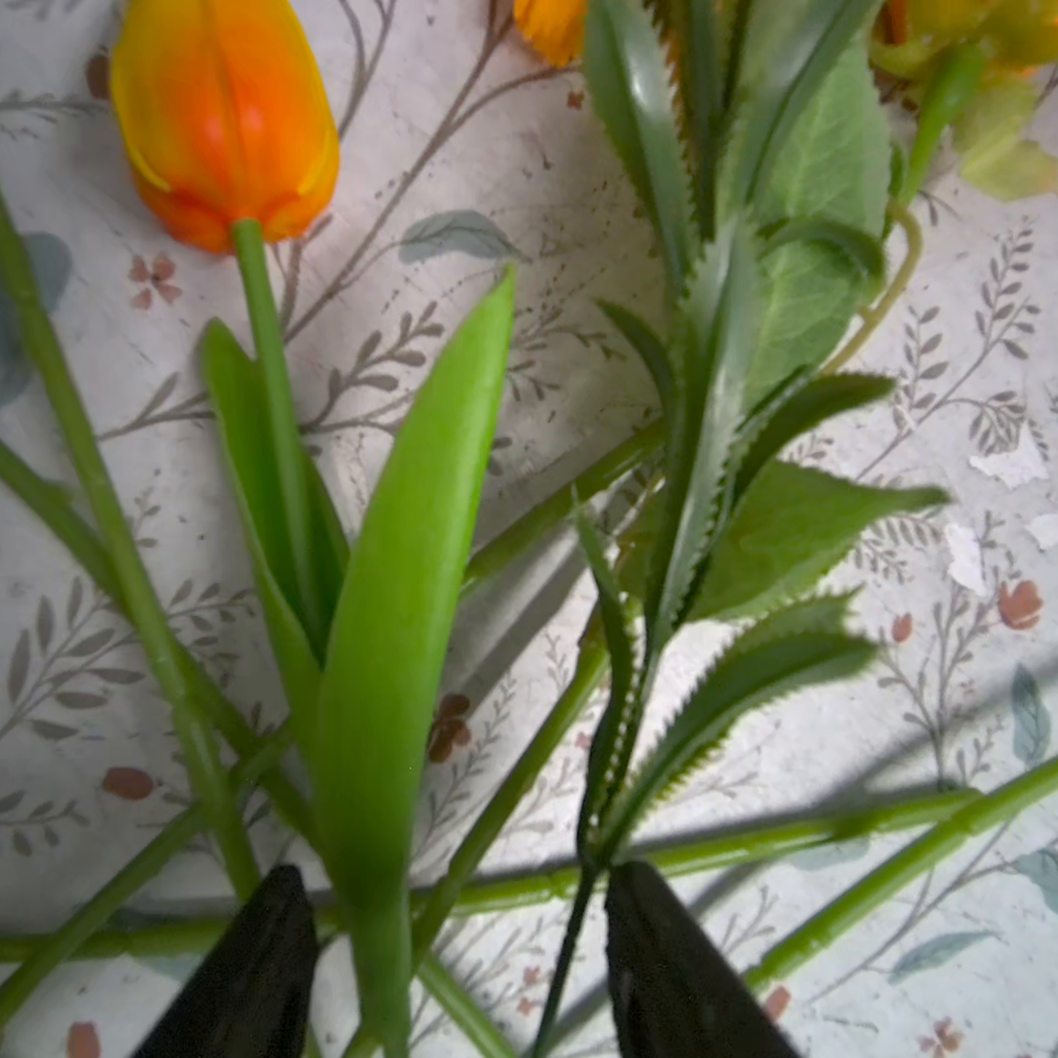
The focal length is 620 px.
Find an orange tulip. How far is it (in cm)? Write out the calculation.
Location: (225, 113)
Edge pixels: (124, 142), (324, 89)
Size in the image = √((324 − 124)² + (142 − 89)²) = 207 px
True size ≈ 3.4 cm
Depth = focal length × true size / size in the image = 620 × 3.4 / 207 = 10.2 cm
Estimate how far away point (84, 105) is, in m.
0.12
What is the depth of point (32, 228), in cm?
11.7
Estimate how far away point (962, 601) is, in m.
0.14
